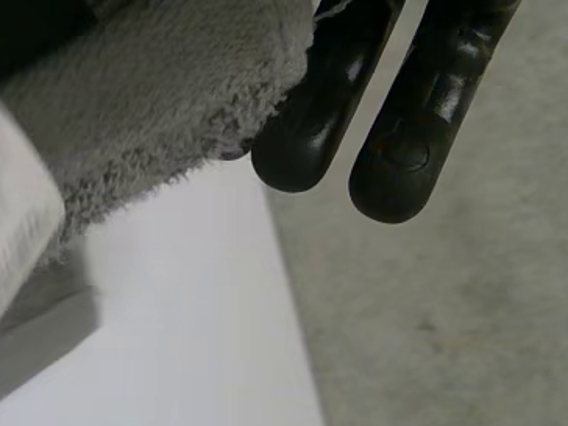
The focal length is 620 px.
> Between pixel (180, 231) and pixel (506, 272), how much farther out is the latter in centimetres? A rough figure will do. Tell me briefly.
By about 10 cm.
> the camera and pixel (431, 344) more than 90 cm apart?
no
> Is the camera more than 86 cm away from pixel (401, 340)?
no
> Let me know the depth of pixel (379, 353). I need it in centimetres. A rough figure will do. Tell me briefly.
Looks like 54 cm.
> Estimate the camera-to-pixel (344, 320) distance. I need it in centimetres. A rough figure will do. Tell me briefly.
Approximately 55 cm.
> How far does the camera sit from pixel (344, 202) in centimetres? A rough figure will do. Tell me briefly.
Roughly 54 cm from the viewpoint.
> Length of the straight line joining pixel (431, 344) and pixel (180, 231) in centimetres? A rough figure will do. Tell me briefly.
Somewhere around 24 cm.
